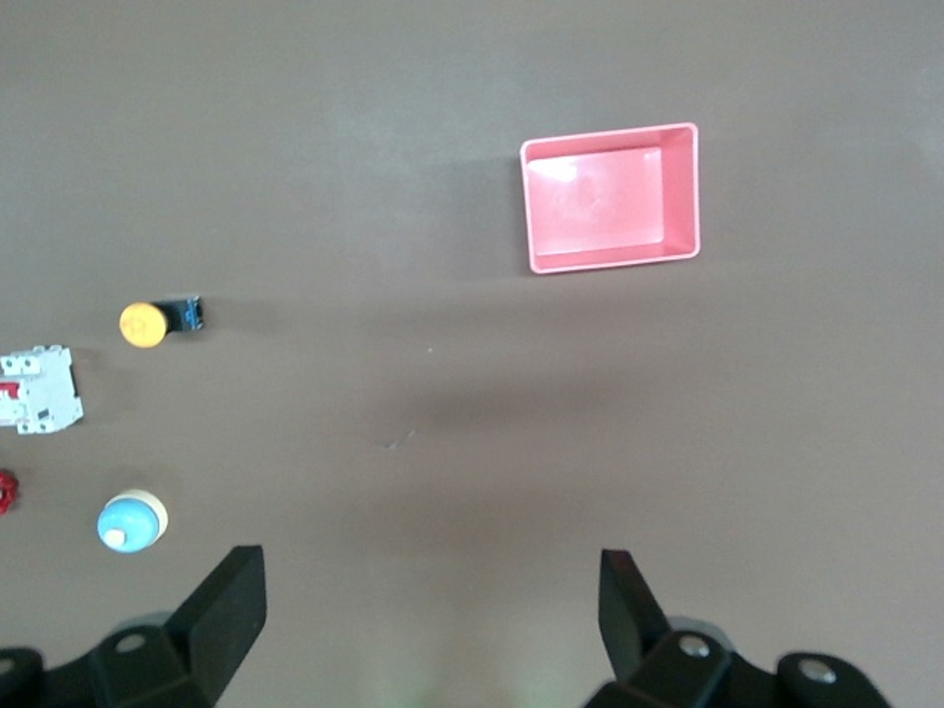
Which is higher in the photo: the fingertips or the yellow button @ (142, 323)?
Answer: the yellow button @ (142, 323)
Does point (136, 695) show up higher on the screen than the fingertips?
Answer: no
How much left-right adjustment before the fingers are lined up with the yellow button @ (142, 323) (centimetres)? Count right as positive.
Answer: -27.6
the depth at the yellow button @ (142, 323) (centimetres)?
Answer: 49.3
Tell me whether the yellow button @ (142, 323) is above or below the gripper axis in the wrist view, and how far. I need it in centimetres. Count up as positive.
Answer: 4.9
